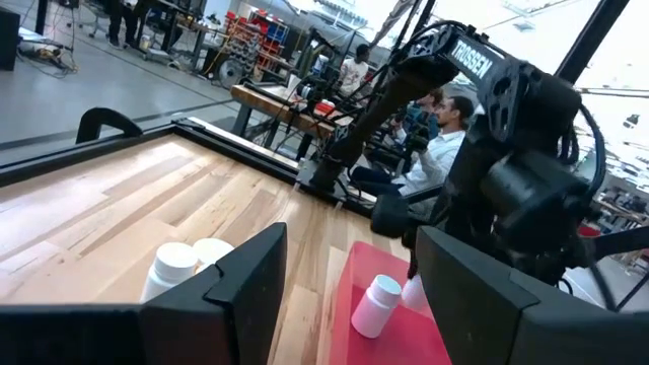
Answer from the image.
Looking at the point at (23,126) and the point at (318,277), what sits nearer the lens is the point at (318,277).
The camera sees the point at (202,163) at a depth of 67.2 centimeters.
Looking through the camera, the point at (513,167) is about 28.3 centimeters away.
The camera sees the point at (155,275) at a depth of 28.6 centimeters.
